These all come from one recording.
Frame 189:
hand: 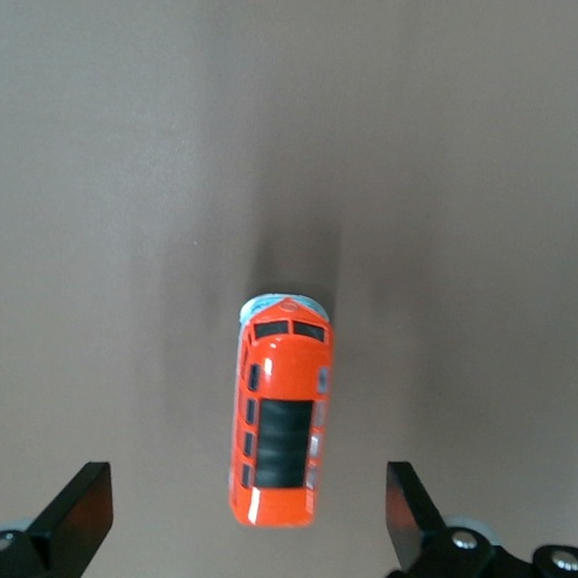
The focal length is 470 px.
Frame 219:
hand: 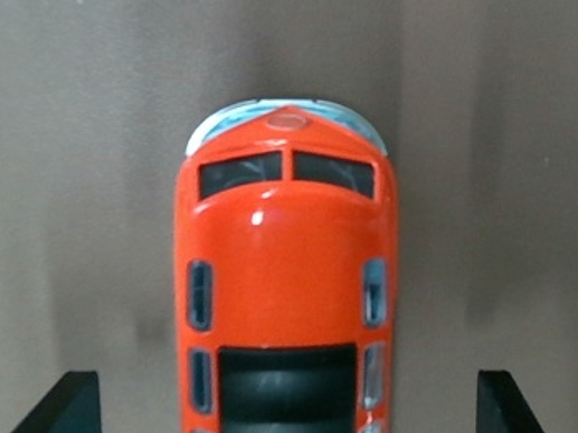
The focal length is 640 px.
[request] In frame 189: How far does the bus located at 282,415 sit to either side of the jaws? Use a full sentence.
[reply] The left/right displacement of the bus located at 282,415 relative to the tool tip is 1.2 cm to the right.
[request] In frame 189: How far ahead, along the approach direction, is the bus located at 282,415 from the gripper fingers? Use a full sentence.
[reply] Moving straight along its axis, the tool tip reaches the level of the bus located at 282,415 after 6.8 cm.
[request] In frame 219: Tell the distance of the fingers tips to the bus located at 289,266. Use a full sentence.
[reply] The bus located at 289,266 is located 5.8 cm from the end effector's fingertips.
